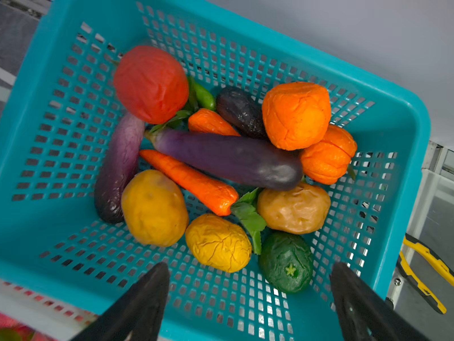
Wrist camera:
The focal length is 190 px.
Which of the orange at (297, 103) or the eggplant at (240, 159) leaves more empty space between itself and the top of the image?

the eggplant

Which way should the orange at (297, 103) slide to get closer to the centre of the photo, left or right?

left

